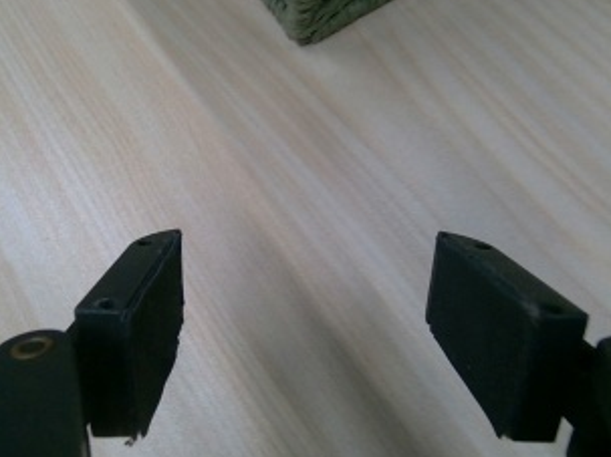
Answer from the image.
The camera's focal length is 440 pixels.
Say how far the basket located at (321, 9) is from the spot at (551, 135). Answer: around 8.4cm
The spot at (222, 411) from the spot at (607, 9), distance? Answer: around 18.3cm
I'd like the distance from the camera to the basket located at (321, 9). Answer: around 14.2cm
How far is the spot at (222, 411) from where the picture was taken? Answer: around 12.5cm
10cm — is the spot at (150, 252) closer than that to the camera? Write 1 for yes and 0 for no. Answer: 1
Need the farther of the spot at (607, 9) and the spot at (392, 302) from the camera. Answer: the spot at (607, 9)
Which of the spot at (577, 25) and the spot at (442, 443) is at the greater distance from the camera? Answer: the spot at (577, 25)
